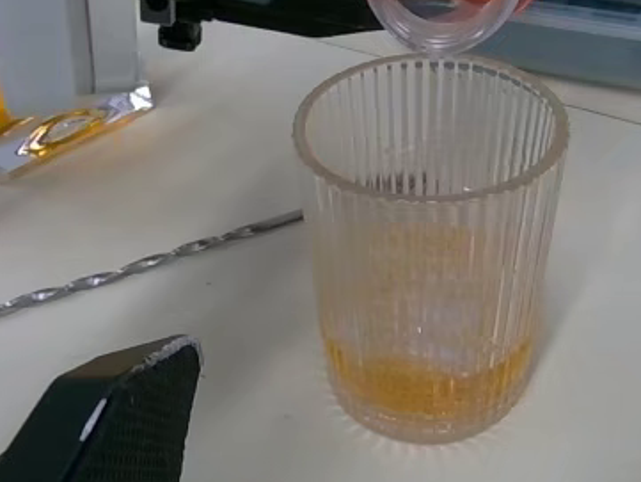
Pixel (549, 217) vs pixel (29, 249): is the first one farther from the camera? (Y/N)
N
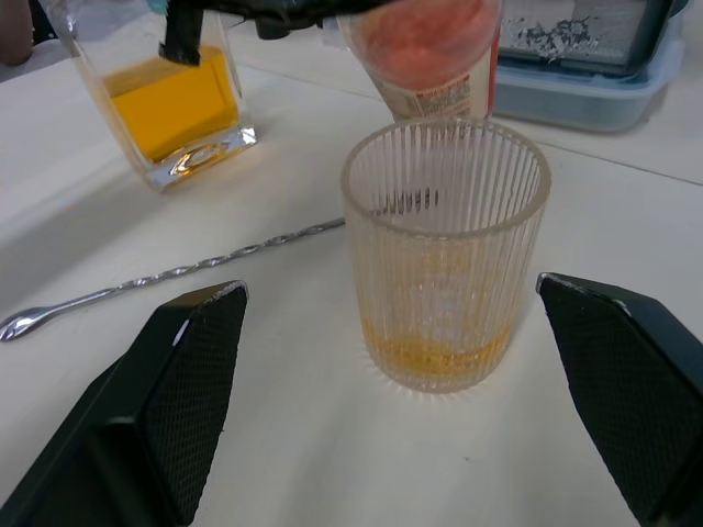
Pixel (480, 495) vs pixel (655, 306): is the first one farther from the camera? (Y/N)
Y
